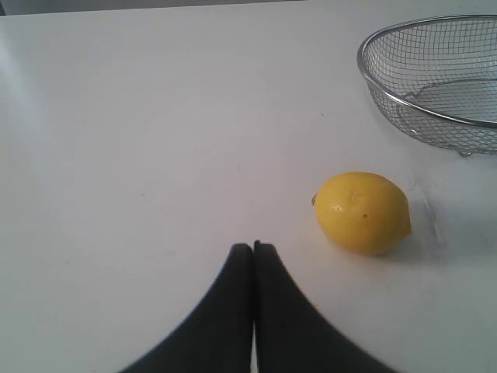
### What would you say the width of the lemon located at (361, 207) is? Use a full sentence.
The lemon located at (361, 207) is roughly 0.057 m across.

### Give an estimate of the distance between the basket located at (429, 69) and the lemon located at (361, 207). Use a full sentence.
From the basket located at (429, 69) to the lemon located at (361, 207) it is 0.281 m.

